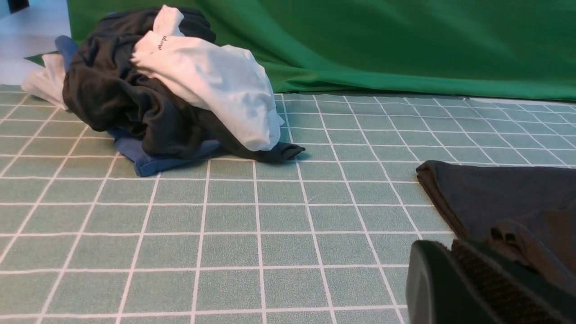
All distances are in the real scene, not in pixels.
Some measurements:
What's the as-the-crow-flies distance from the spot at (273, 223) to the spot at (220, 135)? 12.3 cm
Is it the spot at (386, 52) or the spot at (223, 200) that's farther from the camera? The spot at (386, 52)
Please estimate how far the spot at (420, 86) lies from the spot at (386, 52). 7.6 cm
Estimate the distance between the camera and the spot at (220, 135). 42.7 cm
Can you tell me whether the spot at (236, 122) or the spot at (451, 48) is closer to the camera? The spot at (236, 122)
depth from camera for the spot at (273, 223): 35.9 cm
